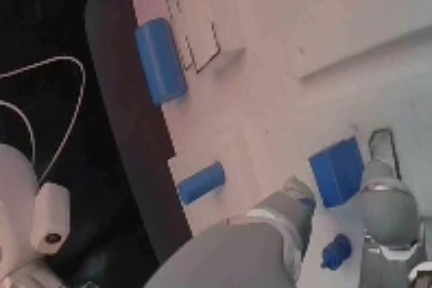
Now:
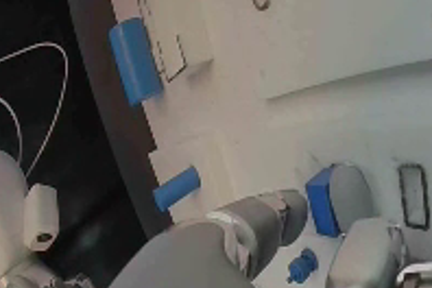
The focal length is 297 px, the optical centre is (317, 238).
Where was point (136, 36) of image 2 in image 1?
[162, 34]
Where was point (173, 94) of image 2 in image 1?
[197, 93]
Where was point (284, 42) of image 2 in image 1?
[326, 14]
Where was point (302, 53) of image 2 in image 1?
[344, 22]
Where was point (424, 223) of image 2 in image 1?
out of view
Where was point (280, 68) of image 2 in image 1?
[320, 41]
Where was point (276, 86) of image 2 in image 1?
[315, 59]
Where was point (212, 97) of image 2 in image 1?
[242, 87]
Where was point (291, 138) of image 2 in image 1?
[328, 113]
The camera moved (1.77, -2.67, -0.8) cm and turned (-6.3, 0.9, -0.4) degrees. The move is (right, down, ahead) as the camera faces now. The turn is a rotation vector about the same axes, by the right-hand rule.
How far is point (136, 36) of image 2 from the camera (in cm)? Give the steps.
In image 1: (162, 34)
Lens distortion: too large to triangulate
Estimated depth ~ 19.8 cm
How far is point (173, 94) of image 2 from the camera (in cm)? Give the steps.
In image 1: (197, 93)
Lens distortion: too large to triangulate
Estimated depth ~ 22.2 cm
